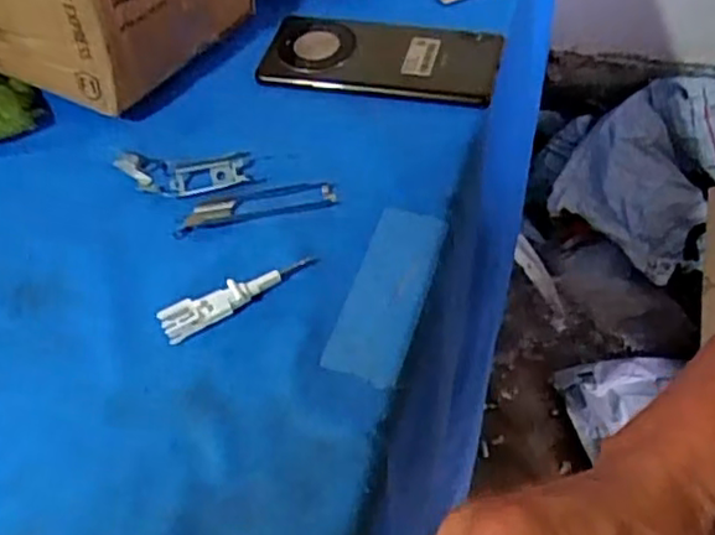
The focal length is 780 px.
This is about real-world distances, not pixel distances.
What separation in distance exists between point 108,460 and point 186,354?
64mm

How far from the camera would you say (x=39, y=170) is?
1.683ft

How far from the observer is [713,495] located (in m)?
0.27

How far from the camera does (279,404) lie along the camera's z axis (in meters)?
0.39

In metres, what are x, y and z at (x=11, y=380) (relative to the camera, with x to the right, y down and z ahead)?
(-0.177, 0.059, 0.414)

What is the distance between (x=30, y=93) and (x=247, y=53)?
0.484 ft

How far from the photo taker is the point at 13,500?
37.1cm

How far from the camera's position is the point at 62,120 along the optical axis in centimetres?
53.3

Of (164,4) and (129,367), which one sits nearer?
(129,367)

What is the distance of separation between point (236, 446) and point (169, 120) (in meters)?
0.24

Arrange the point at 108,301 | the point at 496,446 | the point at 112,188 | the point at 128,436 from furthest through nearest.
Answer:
the point at 496,446 → the point at 112,188 → the point at 108,301 → the point at 128,436

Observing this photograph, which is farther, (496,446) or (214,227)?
(496,446)

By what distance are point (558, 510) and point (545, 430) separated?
0.79 metres

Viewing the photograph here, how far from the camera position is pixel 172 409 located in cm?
39.1

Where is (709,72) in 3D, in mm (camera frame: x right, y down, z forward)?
(465, -257, 994)

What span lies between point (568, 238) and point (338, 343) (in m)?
0.70

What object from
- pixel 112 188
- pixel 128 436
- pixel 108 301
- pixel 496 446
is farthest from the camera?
pixel 496 446

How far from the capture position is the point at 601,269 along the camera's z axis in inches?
40.12

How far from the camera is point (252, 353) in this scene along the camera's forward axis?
0.41 m

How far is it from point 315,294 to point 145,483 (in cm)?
12.9

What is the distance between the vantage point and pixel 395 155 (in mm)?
486

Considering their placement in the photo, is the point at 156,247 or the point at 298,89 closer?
the point at 156,247

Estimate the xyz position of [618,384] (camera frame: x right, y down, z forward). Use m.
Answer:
(0.351, 0.157, 1.016)
